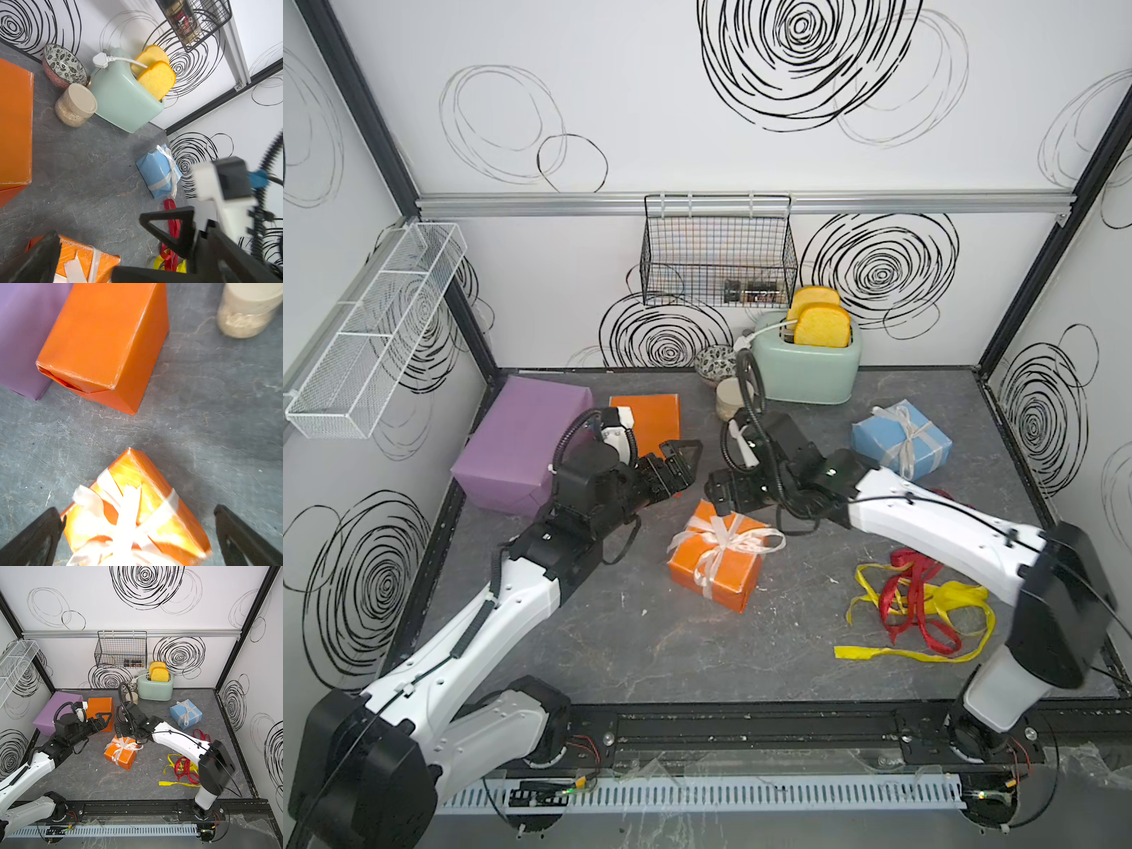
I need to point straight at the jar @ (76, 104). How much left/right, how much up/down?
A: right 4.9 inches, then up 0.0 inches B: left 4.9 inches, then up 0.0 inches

B: left 4.9 inches, then up 0.0 inches

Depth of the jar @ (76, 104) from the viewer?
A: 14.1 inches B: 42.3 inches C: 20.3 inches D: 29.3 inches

A: 14.1 inches

